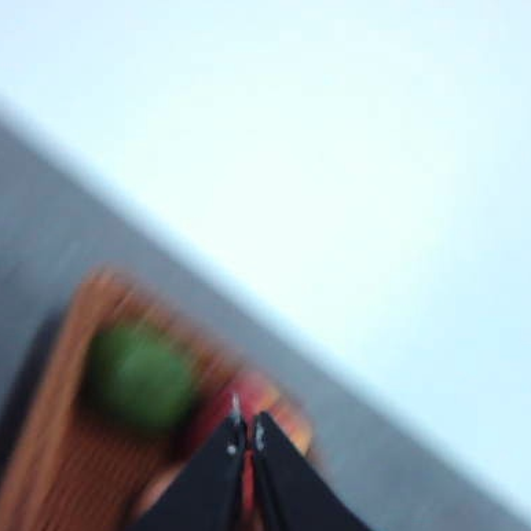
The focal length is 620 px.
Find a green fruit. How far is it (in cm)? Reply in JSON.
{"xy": [142, 383], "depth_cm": 36.2}
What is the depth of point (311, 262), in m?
0.765
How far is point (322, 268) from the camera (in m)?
0.768
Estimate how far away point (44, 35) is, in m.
0.655
